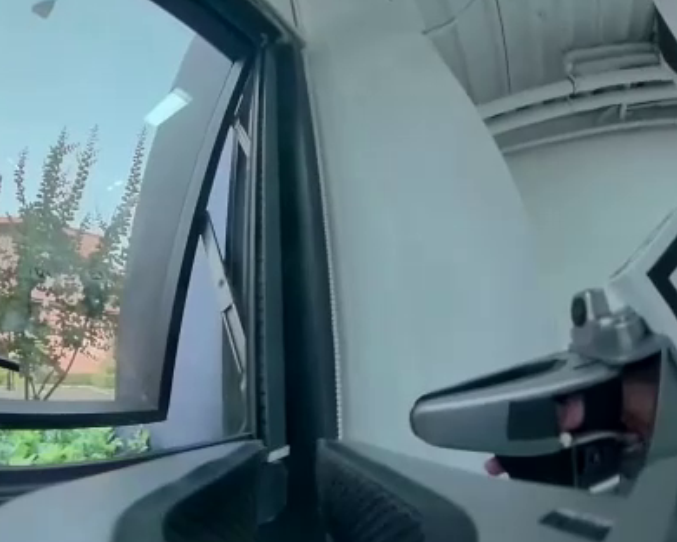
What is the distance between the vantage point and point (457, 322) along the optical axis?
0.249 metres

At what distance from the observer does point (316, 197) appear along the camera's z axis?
360 millimetres

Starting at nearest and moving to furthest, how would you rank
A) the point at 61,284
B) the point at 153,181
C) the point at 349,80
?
the point at 61,284
the point at 153,181
the point at 349,80

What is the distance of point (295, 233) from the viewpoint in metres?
0.330

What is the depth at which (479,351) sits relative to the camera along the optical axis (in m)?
0.231

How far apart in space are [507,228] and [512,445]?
0.691 feet

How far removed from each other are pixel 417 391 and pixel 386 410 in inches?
1.54

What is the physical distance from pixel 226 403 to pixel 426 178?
0.382m

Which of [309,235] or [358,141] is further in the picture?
[358,141]

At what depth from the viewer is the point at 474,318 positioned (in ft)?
0.793

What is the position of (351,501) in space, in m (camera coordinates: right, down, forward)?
(0.008, 0.082, 0.073)

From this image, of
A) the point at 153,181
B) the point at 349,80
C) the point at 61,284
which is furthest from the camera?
the point at 349,80

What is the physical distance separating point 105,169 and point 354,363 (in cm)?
43.6

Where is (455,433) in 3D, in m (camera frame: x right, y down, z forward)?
(0.065, 0.082, 0.119)

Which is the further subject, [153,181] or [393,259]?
[153,181]

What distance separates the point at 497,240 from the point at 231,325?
315 mm

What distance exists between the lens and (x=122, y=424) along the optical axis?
0.260m

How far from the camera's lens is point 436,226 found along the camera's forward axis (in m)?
0.287

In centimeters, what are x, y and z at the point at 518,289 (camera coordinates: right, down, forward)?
(16.8, 1.2, 23.0)

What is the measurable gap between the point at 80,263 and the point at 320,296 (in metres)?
0.325

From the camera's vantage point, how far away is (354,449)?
0.310 feet

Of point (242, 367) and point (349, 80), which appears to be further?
point (349, 80)

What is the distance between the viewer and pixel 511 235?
9.68 inches
